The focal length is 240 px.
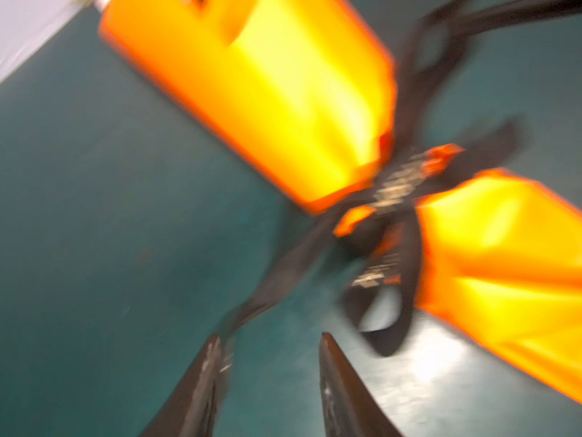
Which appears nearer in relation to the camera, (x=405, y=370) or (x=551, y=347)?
(x=551, y=347)

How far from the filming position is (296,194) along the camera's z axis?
0.678 ft

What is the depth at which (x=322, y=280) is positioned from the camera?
0.221 metres

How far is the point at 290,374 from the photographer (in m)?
0.208

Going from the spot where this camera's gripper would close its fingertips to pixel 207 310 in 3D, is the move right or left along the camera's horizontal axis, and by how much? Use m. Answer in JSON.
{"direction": "left", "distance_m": 0.067}

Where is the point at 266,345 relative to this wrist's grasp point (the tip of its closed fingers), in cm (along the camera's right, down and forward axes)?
(-1.3, 5.3, 11.7)

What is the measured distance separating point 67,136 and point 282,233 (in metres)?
0.259

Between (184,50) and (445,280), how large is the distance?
9.73 inches

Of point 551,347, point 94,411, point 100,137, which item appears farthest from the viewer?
point 100,137

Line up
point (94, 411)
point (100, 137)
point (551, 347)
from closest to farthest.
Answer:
point (551, 347) → point (94, 411) → point (100, 137)

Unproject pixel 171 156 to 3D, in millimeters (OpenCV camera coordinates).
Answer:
(-124, -60, 241)

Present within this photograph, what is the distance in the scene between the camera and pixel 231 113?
19.4 cm

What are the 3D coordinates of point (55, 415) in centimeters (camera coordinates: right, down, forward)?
(-21.1, 16.4, 20.3)

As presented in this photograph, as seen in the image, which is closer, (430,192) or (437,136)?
(430,192)

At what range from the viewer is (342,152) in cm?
18.2

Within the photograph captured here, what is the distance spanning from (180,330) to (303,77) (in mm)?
222

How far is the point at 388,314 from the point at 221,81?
0.224 metres

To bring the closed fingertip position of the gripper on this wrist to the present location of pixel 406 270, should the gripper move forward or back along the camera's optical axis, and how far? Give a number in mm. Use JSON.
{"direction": "forward", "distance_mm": 74}

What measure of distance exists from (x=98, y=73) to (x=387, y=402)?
0.422m

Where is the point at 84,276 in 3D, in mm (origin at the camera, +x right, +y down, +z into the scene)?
(-202, 53, 222)

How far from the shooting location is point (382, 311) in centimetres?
21.5

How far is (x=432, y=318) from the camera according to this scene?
8.46 inches

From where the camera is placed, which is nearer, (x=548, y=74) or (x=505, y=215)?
(x=505, y=215)

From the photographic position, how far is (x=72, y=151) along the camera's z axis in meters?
0.244

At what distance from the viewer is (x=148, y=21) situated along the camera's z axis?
18.6cm

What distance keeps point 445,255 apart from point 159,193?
0.815 ft

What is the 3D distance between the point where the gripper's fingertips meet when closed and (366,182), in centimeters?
13.0
